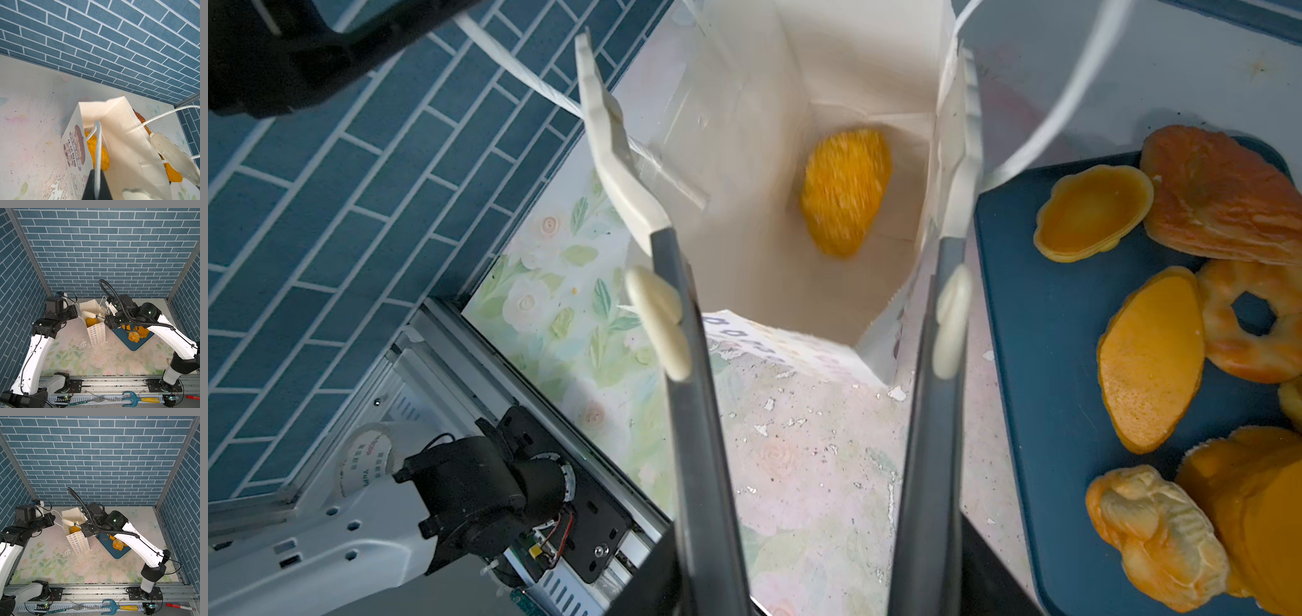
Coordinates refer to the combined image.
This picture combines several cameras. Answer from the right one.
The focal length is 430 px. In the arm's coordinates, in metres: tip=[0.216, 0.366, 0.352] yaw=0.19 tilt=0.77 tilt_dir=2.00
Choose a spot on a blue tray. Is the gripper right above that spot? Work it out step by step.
Blue tray: at (1049, 415)
Going straight down, the gripper lands at: (808, 532)
Offset right in the image ~ 0.146 m
Offset up in the image ~ 0.025 m
Image right, in the arm's axes = (cos(yaw), sin(yaw)) = (cos(0.19), sin(0.19)) = (0.982, 0.189)
Image up, in the arm's axes = (-sin(yaw), cos(yaw)) = (-0.189, 0.982)
Move = offset right * image right + offset up * image up = 0.146 * (0.982, 0.189) + 0.025 * (-0.189, 0.982) = (0.139, 0.052) m
Goal = tip + move = (0.216, 0.366) + (0.139, 0.052) = (0.355, 0.418) m
Distance to move = sqrt(0.139**2 + 0.052**2) = 0.148 m
Lined up (within 0.02 m)? 0.148 >= 0.02, so no
